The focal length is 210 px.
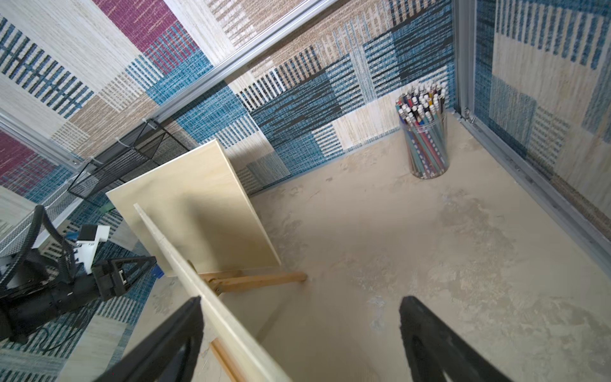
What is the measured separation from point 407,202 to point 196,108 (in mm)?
629

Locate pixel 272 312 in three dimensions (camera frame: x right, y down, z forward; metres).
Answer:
(-0.068, 0.264, 0.496)

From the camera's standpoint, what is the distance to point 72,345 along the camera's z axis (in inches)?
24.51

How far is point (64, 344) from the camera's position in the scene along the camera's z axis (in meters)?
0.610

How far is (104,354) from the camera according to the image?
677mm

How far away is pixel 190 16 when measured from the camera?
486mm

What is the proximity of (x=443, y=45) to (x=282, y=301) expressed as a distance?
0.694 meters

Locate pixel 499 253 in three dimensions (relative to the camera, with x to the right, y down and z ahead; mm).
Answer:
(332, 101, 359)

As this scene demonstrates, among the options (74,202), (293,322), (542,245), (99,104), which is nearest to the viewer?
(542,245)

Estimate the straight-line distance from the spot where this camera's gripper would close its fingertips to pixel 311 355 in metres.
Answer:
0.391

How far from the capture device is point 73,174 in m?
0.736

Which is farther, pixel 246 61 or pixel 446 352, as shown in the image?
pixel 246 61

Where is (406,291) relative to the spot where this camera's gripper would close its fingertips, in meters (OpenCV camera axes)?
(0.191, 0.123, 0.296)

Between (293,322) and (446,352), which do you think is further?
(293,322)

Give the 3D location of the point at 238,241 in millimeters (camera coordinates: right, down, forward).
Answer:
(-157, 118, 529)

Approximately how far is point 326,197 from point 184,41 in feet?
1.687

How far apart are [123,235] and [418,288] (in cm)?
99.1

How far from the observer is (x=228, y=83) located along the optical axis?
590mm

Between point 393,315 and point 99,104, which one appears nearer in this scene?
point 393,315

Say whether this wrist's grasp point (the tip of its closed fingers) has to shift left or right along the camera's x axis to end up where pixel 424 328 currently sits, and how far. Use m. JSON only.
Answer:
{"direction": "right", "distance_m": 0.044}

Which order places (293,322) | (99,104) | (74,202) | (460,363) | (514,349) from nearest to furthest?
(460,363)
(514,349)
(293,322)
(99,104)
(74,202)

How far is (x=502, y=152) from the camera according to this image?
19.51 inches

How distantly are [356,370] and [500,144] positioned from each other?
56.3cm

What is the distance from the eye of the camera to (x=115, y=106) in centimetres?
62.2

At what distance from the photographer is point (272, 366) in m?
0.116

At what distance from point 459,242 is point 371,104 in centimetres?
40.3

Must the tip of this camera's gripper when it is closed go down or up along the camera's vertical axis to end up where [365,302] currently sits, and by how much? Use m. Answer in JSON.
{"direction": "down", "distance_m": 0.153}
